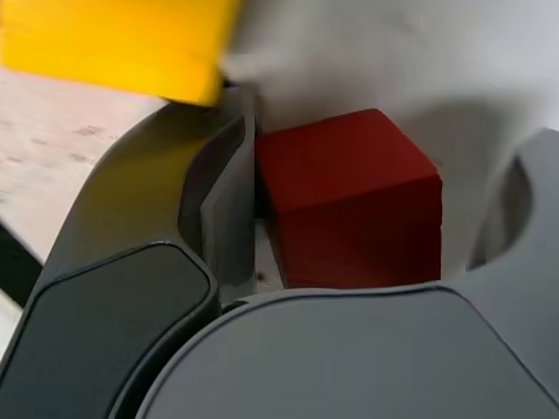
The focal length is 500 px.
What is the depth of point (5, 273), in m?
0.156
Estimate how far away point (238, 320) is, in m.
0.062
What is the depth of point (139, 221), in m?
0.082
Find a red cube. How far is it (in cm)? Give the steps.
Pixel: (355, 189)
Edge pixels: (275, 220), (441, 187)
Apparent size = sqrt((441 - 275)^2 + (220 - 187)^2) = 169 px
Actual size: about 3.8 cm
Distance from the camera = focal length * actual size / apparent size = 500 * 3.8 / 169 = 11.2 cm
